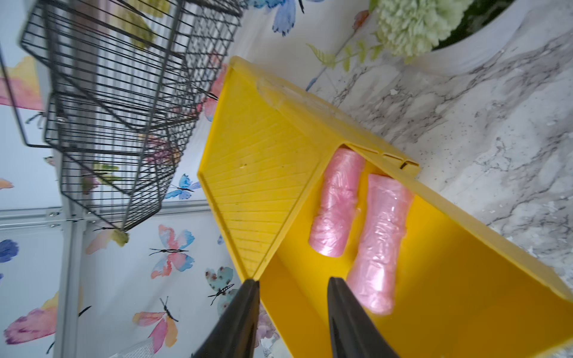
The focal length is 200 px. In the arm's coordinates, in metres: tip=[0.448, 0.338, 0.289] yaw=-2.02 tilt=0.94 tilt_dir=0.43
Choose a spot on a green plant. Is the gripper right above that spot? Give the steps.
Green plant: pixel (412, 24)
Where the gripper would land: (377, 253)
Error right in the picture ≈ 0.031 m
Error up in the picture ≈ 0.164 m
Picture right, in the arm's axes = (cos(yaw), sin(yaw)) = (cos(-2.02), sin(-2.02)) = (-0.434, -0.901)
Picture up, in the arm's axes = (-sin(yaw), cos(yaw)) = (0.901, -0.434)
Move = error right × picture right + error up × picture up = 0.031 × (-0.434, -0.901) + 0.164 × (0.901, -0.434) = (0.134, -0.099) m
New position = tip + move = (0.448, 0.338) + (0.134, -0.099) = (0.582, 0.239) m
Distance to move = √(0.134² + (-0.099)²) = 0.167 m
Lined up (within 0.02 m)? 0.167 ≥ 0.02, so no
